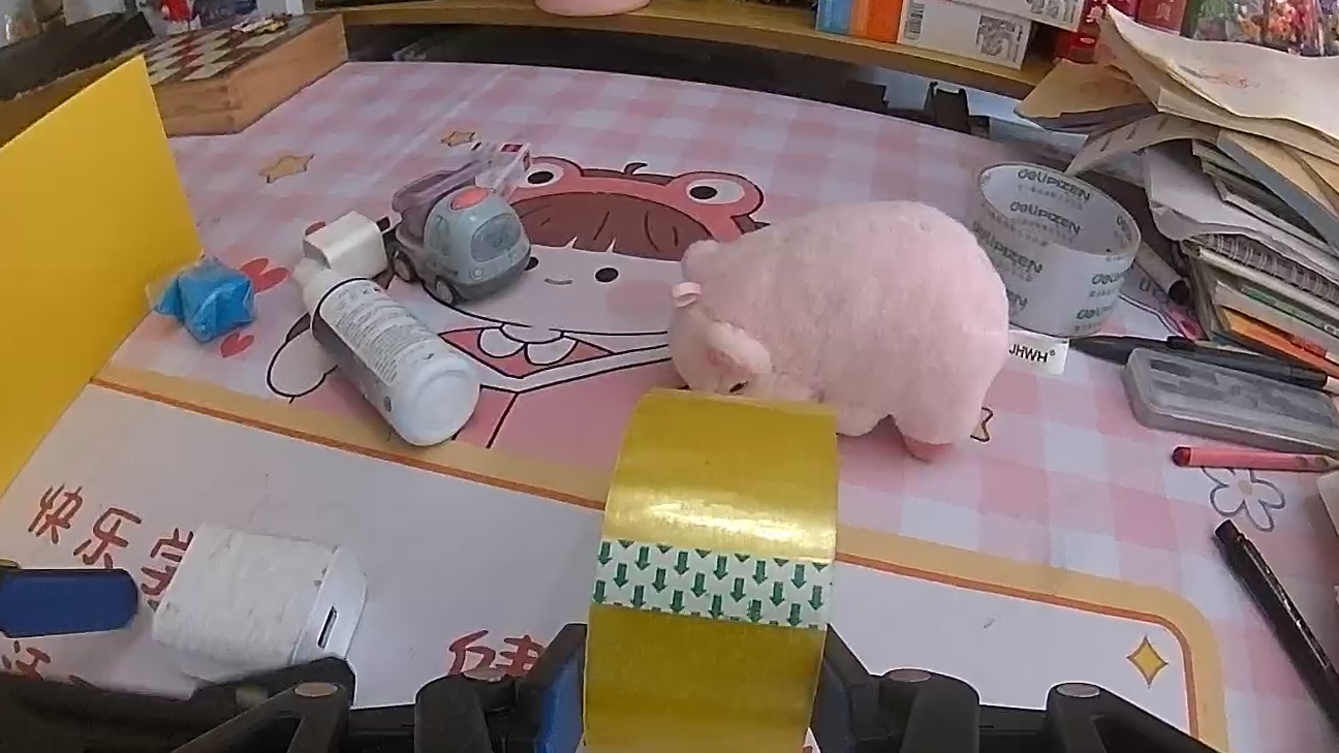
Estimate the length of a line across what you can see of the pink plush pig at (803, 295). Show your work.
Actual span ≈ 10.6 cm
Opposite edges: (681, 258), (1008, 358)
Span in the image = sqrt((1008 - 681)^2 + (358 - 258)^2) = 342 px
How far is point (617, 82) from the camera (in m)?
0.471
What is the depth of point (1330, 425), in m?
0.258
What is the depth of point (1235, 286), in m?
0.289
